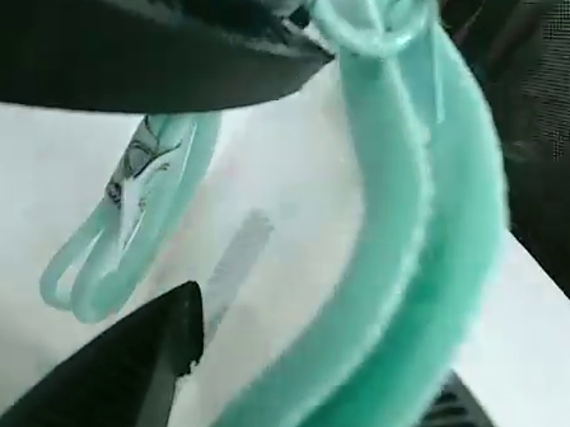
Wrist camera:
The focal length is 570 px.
Please report the distance between the lens and the spot at (547, 306). [m] Format: JSON Answer: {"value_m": 0.460}
Tell me how far into the scene the spot at (438, 418) sits, measured from the camera. [m] Format: JSON Answer: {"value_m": 0.091}
How far away from the viewer does the spot at (124, 393) sit? [m] Format: JSON Answer: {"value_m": 0.096}
